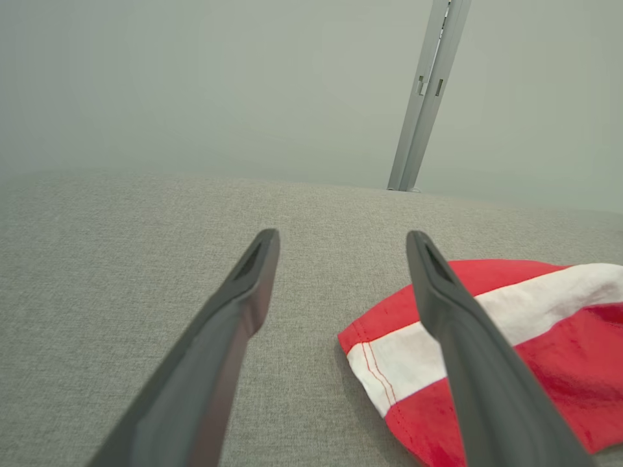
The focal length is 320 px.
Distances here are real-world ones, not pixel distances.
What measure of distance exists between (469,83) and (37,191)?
0.77 meters

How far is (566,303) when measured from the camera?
19.3 centimetres

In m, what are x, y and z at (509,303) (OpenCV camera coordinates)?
(0.131, 0.046, 0.200)

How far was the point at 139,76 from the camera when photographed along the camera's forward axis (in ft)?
2.10

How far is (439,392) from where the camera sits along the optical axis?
7.28 inches

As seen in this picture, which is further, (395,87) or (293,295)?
(395,87)

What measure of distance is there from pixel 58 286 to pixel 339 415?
0.744 feet

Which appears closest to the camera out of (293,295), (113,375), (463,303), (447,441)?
(463,303)

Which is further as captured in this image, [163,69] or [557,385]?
[163,69]

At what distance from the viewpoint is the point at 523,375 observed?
2.27 inches

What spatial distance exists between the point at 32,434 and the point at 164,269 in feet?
0.43

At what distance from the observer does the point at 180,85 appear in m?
0.65

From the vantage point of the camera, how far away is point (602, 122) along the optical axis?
69.8cm

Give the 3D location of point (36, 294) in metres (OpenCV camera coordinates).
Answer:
(-0.203, 0.045, 0.237)

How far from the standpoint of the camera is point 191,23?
0.59 meters

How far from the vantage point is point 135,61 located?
62.3cm

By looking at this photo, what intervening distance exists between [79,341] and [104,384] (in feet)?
0.13
